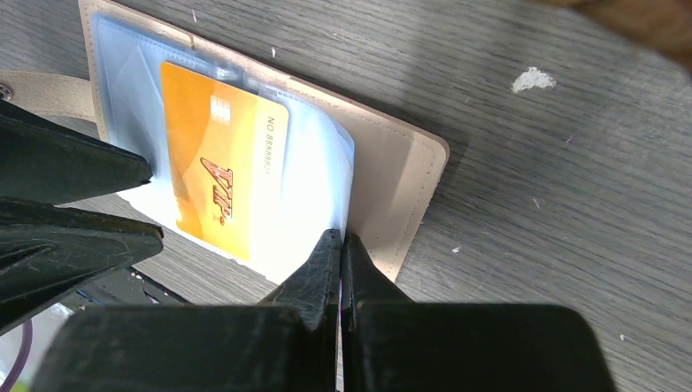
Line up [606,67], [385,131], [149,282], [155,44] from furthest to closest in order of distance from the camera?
[149,282], [155,44], [385,131], [606,67]

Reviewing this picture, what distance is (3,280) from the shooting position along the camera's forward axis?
0.128 metres

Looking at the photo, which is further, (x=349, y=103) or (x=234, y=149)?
(x=234, y=149)

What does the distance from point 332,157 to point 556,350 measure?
0.111m

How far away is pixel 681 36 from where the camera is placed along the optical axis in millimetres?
86

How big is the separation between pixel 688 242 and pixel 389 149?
0.089 metres

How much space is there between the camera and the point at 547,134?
10.7 cm

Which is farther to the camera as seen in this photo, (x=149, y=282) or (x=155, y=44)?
(x=149, y=282)

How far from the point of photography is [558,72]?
9.9 centimetres

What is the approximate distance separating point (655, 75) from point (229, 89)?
0.127m

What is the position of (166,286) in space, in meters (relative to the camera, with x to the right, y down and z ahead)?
(-0.116, 0.059, 0.248)

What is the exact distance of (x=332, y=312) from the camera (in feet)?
0.248

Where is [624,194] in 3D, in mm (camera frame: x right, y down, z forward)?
(78, -1, 106)

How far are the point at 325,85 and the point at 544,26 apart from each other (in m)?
0.067

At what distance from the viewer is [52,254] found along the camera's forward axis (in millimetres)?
130

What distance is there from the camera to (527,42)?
0.099 m

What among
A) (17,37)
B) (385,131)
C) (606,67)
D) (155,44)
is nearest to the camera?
(606,67)

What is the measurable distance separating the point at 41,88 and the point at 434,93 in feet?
0.613

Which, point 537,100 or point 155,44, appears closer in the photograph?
point 537,100

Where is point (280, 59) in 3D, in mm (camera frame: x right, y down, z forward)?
(-23, -47, 133)

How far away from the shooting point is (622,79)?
0.308 ft

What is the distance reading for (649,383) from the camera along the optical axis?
13.0cm

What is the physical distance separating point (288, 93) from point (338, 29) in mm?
28
